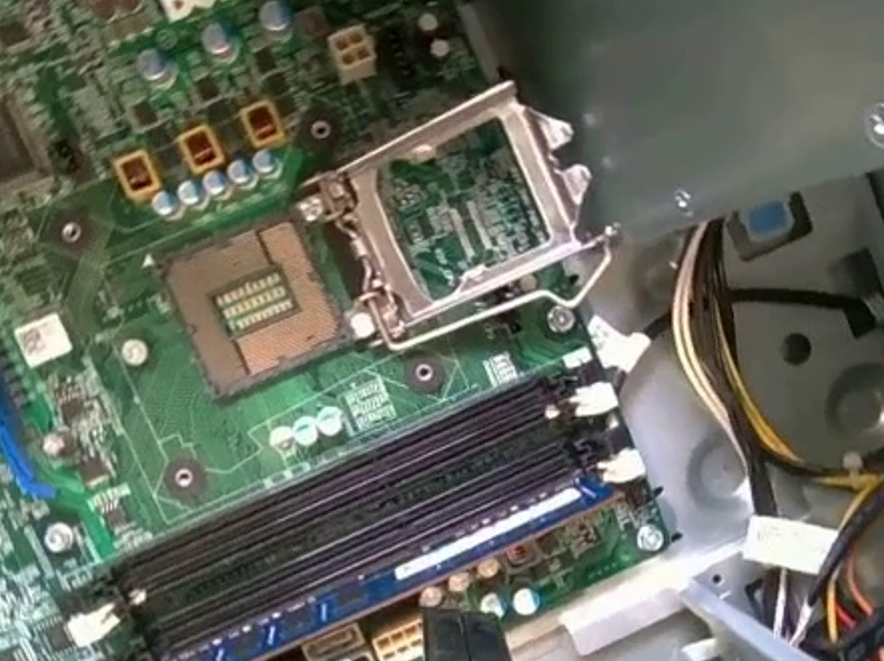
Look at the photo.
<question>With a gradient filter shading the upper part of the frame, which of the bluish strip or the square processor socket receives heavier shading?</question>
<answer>the square processor socket</answer>
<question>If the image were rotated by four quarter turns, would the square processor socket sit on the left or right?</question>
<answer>left</answer>
